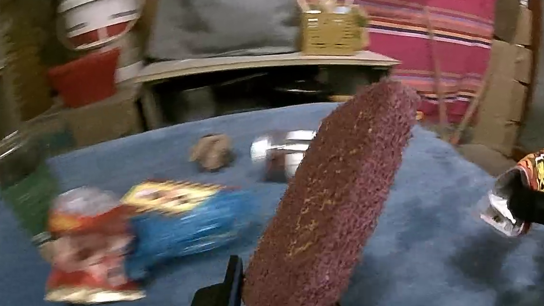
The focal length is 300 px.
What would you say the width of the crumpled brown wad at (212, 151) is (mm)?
51 millimetres

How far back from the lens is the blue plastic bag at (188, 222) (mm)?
225 millimetres

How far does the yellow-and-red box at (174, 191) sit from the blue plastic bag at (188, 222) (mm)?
78 millimetres

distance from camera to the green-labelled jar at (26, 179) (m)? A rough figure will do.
0.18 metres

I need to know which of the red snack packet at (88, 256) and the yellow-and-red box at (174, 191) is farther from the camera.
the yellow-and-red box

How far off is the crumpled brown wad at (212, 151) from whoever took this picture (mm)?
341 millimetres

